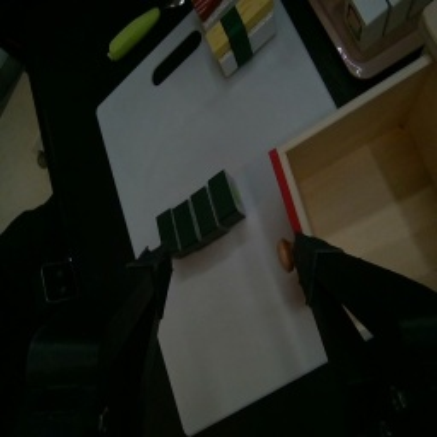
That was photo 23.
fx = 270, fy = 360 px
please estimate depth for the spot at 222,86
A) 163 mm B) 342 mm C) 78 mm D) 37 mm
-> B
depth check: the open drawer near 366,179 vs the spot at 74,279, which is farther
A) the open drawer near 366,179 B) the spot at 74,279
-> B
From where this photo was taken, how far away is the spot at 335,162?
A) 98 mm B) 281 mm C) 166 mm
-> B
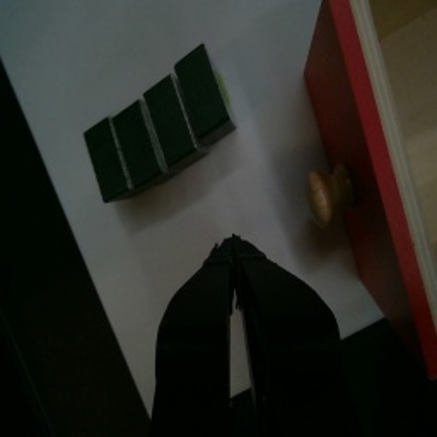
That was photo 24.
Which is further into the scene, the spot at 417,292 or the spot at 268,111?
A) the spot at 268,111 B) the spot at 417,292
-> A
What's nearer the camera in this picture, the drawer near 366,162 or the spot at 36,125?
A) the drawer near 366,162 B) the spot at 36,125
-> A
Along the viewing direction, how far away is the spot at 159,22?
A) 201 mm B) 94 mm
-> A
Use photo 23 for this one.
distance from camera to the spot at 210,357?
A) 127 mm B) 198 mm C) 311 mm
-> C
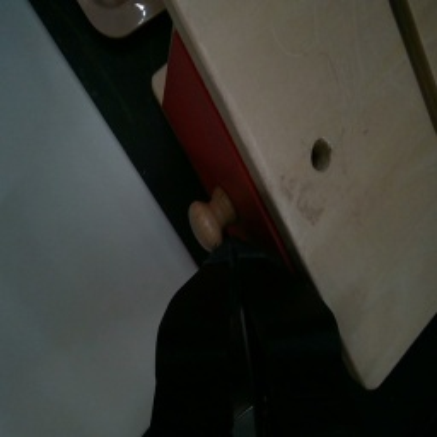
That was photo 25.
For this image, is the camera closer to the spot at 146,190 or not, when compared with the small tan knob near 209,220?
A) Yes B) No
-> B
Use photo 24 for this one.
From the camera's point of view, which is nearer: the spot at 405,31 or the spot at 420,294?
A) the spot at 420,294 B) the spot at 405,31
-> A
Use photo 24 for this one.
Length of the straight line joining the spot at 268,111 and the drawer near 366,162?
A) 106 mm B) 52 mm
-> A
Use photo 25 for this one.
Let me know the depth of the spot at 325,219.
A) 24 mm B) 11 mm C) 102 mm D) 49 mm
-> C
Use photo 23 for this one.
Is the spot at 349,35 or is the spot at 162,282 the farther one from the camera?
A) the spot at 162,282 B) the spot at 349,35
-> B
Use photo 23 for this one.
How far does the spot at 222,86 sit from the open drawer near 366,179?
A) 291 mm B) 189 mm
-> B
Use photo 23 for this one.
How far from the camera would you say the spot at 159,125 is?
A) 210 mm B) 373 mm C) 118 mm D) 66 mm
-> B
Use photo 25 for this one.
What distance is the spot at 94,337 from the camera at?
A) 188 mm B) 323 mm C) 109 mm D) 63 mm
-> A
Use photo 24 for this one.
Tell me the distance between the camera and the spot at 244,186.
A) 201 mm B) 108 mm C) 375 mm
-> A
